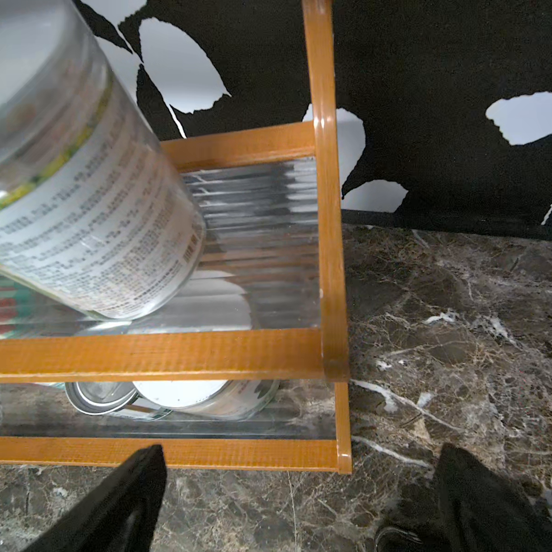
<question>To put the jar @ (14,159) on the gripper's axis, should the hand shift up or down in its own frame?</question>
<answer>up</answer>
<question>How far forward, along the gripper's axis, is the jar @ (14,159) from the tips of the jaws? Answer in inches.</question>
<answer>0.9 inches</answer>
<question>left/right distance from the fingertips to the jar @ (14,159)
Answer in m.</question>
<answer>0.076 metres to the left</answer>
